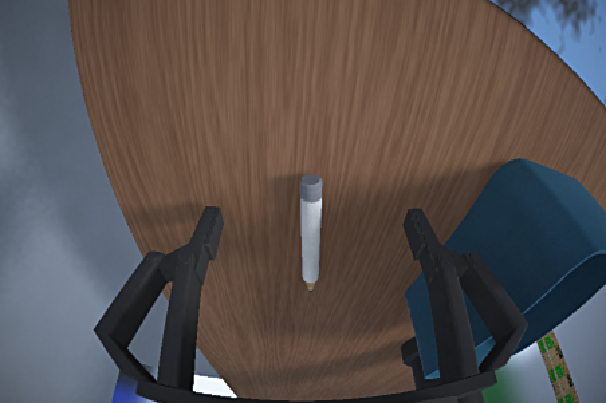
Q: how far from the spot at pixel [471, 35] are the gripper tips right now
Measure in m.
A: 0.108 m
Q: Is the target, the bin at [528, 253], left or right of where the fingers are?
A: Right
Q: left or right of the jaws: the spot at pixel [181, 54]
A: Left
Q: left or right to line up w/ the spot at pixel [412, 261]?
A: Right
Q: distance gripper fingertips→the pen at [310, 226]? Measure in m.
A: 0.006 m
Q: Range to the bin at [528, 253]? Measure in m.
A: 0.093 m
